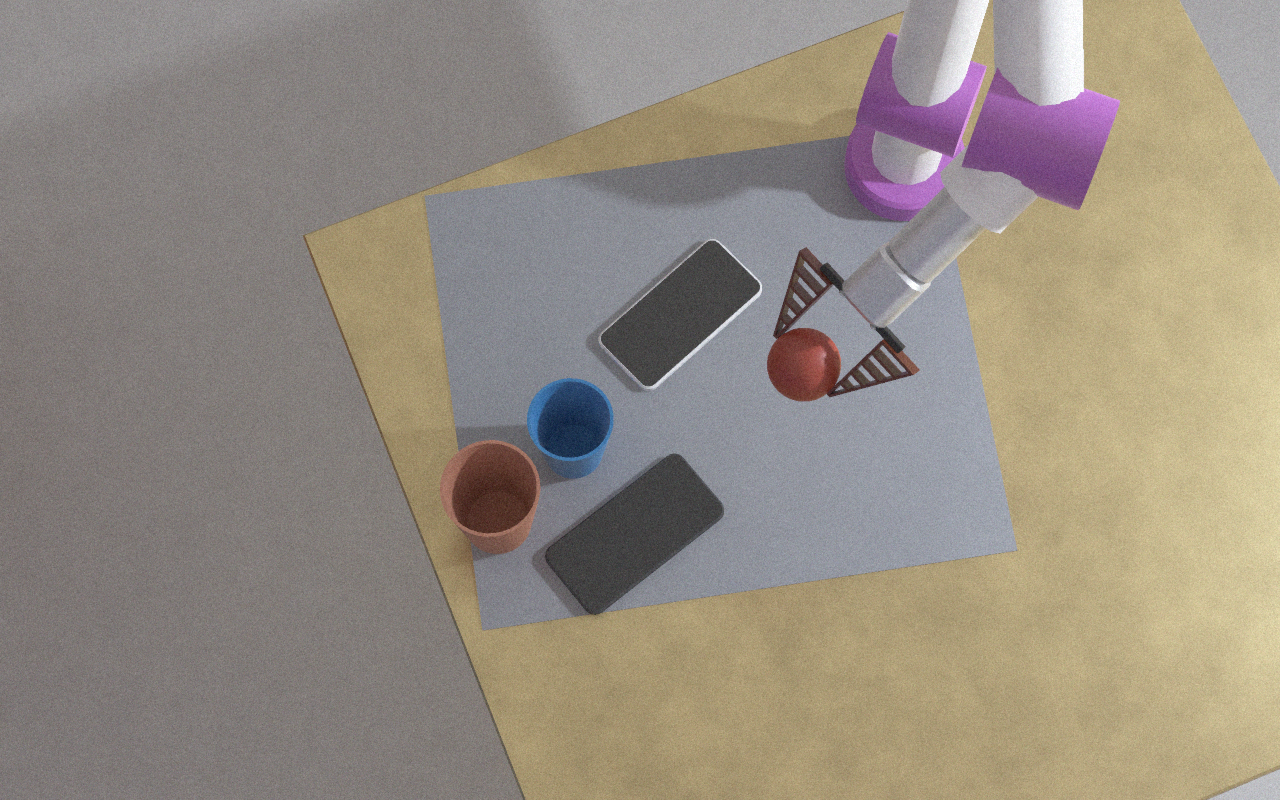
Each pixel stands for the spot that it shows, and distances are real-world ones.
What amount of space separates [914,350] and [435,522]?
0.457 meters

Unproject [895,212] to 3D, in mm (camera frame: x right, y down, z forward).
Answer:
(233, -171, 2125)

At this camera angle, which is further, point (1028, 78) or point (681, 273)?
point (681, 273)

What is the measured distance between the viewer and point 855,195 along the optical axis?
214.6 centimetres

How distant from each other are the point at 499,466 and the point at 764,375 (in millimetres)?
261

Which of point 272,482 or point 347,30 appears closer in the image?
point 272,482

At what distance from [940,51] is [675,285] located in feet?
1.154

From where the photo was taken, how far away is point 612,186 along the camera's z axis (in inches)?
84.97

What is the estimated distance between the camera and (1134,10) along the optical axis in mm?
2214

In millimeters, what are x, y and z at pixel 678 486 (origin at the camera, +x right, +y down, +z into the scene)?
(34, 76, 2059)

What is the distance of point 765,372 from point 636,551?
20.4 centimetres

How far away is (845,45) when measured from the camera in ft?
7.230

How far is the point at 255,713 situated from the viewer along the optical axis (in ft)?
9.060

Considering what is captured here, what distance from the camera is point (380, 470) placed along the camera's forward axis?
285.5cm

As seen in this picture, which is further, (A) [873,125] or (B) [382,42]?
(B) [382,42]

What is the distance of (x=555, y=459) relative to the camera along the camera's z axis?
78.18 inches

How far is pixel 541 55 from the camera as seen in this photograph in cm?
303.0
